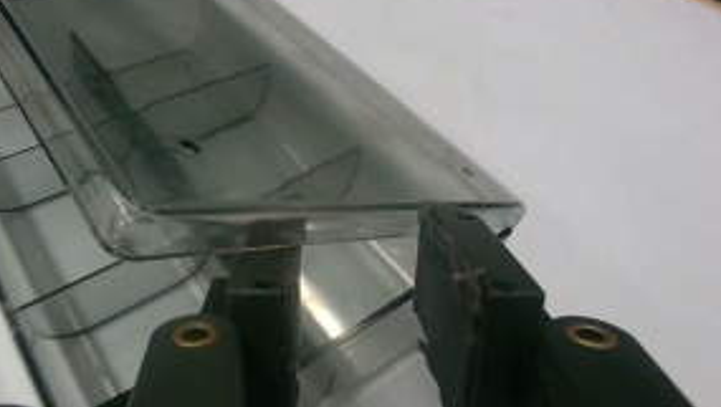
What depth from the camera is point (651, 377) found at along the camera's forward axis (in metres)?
0.067

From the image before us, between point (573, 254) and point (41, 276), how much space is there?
189 mm

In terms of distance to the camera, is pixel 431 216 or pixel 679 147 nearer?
pixel 431 216

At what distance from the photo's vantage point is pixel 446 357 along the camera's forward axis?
88 mm

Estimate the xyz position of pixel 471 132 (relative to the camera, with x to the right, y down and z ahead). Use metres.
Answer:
(0.049, -0.032, 0.255)

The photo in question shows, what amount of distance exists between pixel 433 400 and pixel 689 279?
0.117 meters

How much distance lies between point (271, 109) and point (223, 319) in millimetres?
168

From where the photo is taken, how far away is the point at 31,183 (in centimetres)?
19.2

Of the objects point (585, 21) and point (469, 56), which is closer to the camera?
point (469, 56)

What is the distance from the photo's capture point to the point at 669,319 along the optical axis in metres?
0.201

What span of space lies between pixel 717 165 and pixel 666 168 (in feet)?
0.086

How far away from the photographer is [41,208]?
0.185 m

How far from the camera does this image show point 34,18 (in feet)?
0.653

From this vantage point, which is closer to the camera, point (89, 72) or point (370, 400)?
point (370, 400)

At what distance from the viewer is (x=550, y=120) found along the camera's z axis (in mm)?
271

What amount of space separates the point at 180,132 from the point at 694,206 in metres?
0.217

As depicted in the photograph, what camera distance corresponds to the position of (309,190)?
0.203m

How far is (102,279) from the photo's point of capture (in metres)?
0.171

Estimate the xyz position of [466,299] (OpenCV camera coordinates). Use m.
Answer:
(0.015, 0.014, 0.082)

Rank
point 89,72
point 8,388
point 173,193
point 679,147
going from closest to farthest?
point 8,388 → point 173,193 → point 89,72 → point 679,147

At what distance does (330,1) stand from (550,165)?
156 millimetres

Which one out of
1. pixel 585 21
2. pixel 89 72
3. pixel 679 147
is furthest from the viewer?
pixel 585 21

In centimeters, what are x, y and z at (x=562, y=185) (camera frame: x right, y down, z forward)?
(8.4, -0.7, 24.1)
